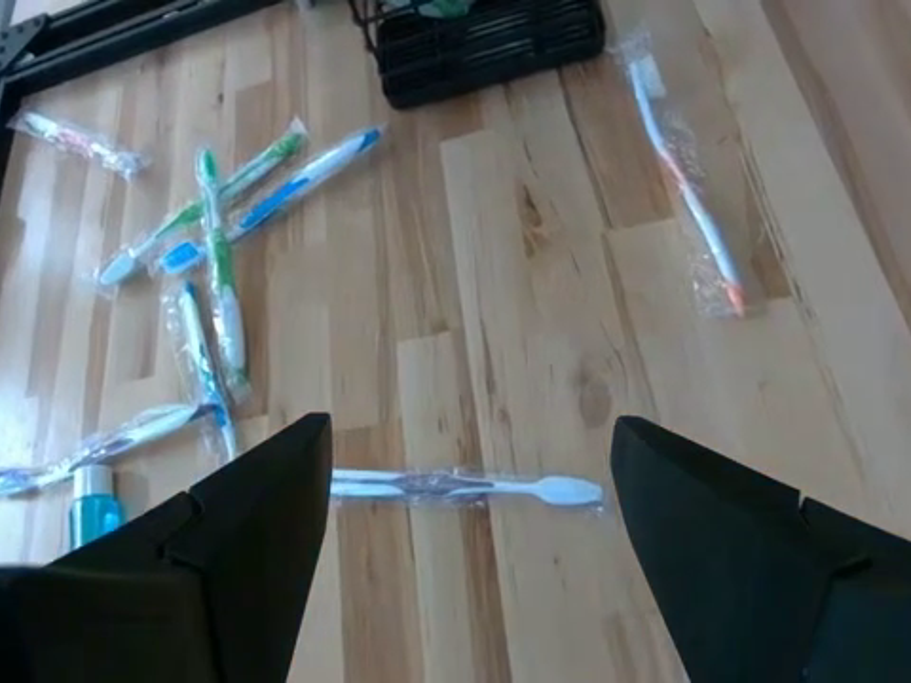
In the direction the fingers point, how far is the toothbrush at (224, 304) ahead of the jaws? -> 12 in in the pointing direction.
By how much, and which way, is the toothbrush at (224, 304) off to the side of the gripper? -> 6 in left, approximately.
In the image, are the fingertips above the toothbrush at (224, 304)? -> No.
